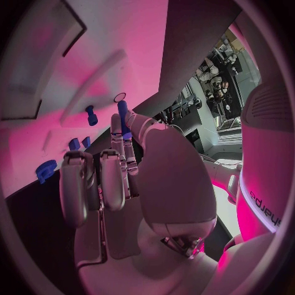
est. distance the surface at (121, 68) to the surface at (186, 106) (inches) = 62.2
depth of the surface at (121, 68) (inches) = 3.0
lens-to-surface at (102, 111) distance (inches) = 4.9
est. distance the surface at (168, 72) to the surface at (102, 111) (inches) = 6.3
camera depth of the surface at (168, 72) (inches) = 6.4
